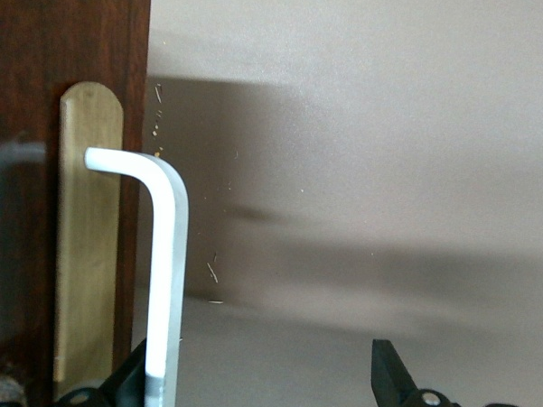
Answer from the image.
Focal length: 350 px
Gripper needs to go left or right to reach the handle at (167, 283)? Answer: left
